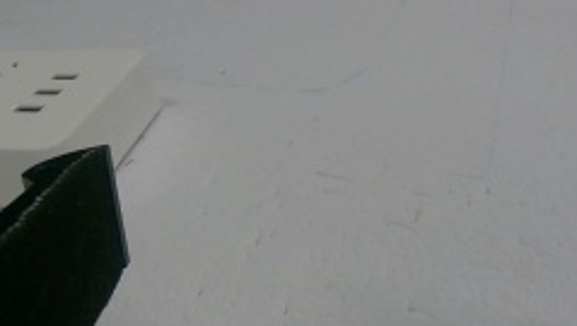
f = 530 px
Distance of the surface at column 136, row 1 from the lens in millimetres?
423mm
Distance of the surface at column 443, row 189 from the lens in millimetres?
199mm
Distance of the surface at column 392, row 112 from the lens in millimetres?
249mm
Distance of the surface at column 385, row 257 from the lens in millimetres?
174mm
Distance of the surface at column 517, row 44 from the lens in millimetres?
299mm
